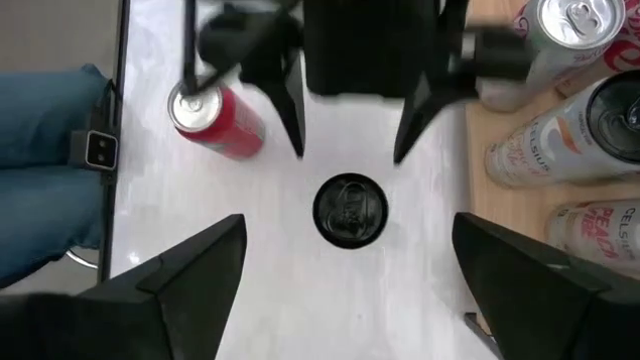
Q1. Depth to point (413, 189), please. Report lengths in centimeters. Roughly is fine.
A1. 38cm

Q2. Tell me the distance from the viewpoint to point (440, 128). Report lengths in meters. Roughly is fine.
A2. 0.39m

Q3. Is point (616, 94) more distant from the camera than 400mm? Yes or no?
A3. No

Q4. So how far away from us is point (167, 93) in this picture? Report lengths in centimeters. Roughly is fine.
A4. 44cm

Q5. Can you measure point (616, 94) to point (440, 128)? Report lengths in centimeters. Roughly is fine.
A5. 21cm

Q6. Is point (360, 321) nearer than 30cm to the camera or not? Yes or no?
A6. No

